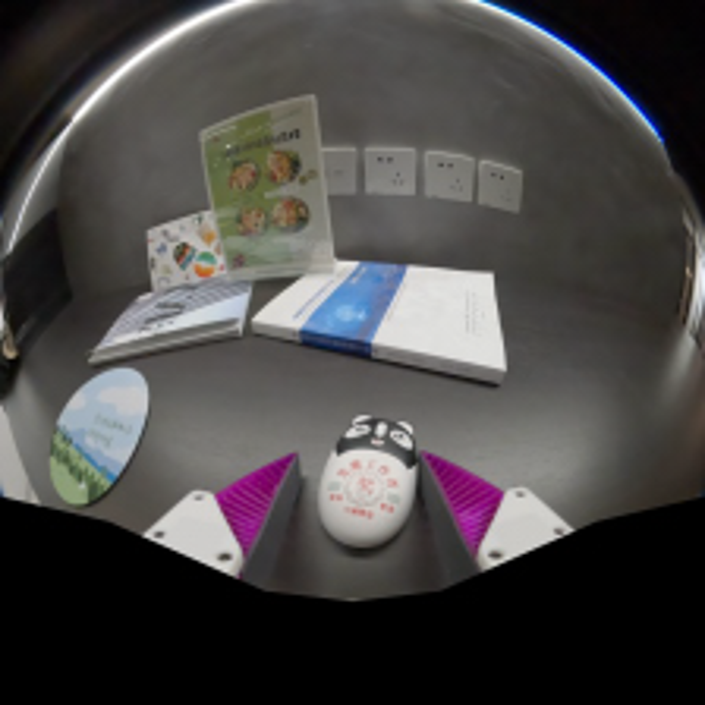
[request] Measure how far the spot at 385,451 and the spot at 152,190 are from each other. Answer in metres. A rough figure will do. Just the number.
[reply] 0.71
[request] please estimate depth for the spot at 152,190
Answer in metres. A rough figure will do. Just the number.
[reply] 0.42
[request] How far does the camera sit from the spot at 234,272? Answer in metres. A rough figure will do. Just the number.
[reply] 0.46
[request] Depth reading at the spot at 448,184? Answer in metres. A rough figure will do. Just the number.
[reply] 0.39
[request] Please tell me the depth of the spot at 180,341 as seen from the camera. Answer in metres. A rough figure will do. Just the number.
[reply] 0.32
